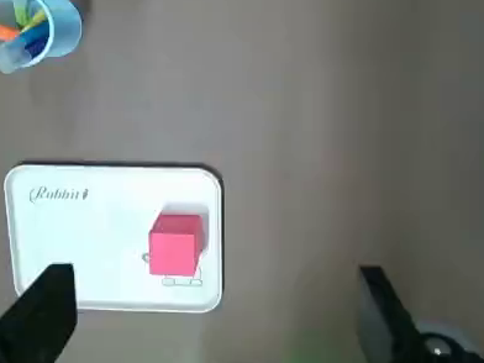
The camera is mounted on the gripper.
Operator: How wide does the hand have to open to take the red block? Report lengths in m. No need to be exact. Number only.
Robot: 0.07
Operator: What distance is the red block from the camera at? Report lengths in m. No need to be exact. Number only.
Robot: 0.62
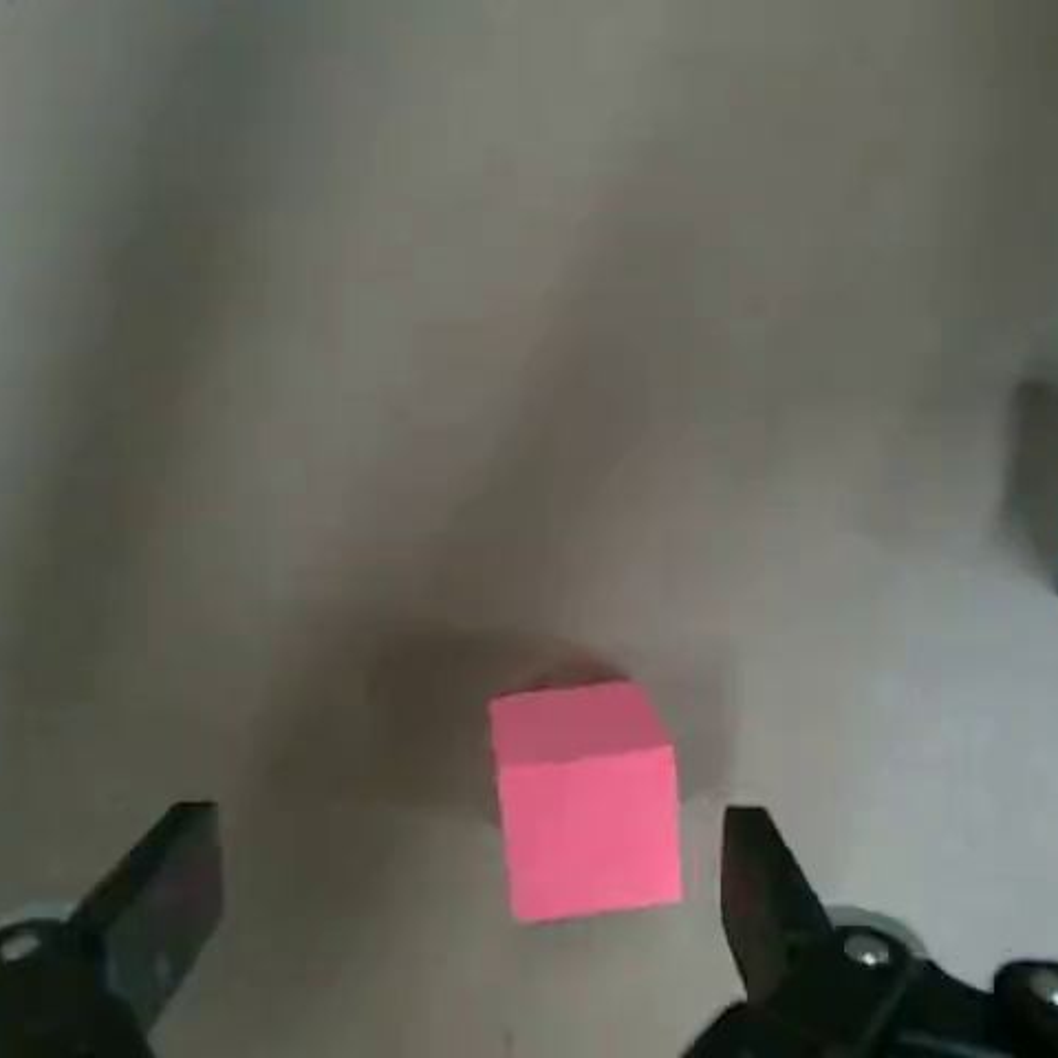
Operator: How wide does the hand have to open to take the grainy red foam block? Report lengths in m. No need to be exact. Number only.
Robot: 0.06
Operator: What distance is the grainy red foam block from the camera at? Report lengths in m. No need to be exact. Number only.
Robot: 0.28
